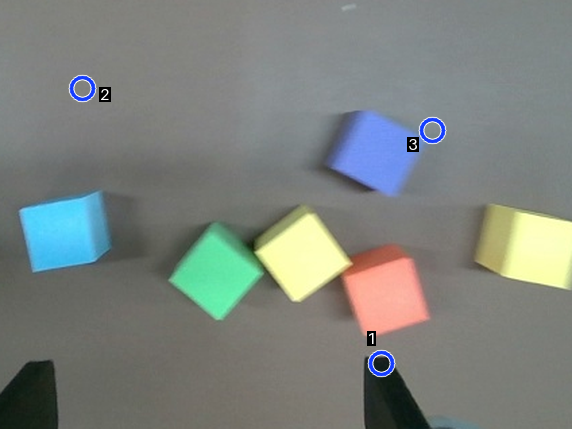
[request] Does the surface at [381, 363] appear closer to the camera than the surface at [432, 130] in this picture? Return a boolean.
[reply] true
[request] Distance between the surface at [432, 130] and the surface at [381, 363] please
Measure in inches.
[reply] 17.0 inches
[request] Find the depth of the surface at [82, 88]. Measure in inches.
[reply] 19.9 inches
